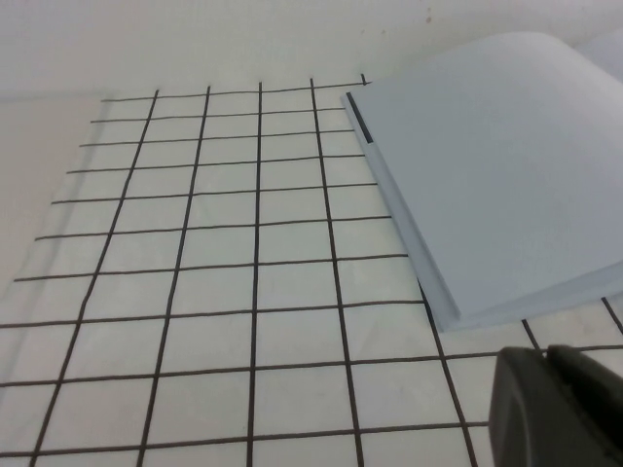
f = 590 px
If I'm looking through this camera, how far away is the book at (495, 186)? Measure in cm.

Roughly 39.4 cm from the viewpoint.

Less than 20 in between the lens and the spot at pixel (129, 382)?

yes

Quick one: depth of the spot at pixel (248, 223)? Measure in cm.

It's 41.9 cm away.

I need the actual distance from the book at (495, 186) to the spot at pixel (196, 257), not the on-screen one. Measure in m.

About 0.206 m apart.

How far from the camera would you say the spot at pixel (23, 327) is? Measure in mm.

The camera is 352 mm from the spot at pixel (23, 327).

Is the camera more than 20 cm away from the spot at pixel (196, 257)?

yes

